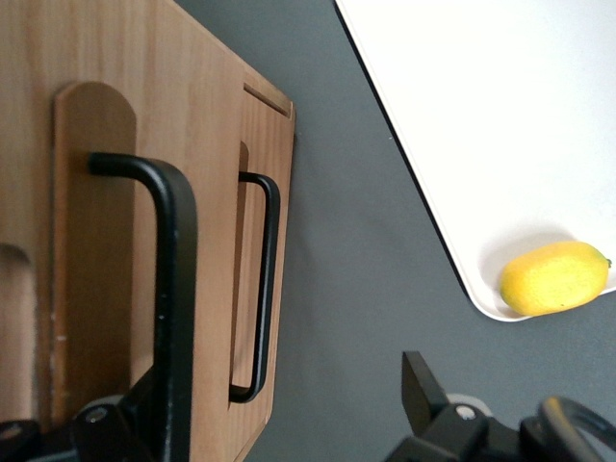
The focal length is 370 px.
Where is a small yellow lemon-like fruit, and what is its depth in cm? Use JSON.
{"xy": [559, 276], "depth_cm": 29.0}
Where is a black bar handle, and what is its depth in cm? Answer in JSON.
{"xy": [169, 188], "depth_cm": 11.3}
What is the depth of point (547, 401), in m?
0.10
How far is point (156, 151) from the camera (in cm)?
16.1
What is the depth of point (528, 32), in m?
0.32
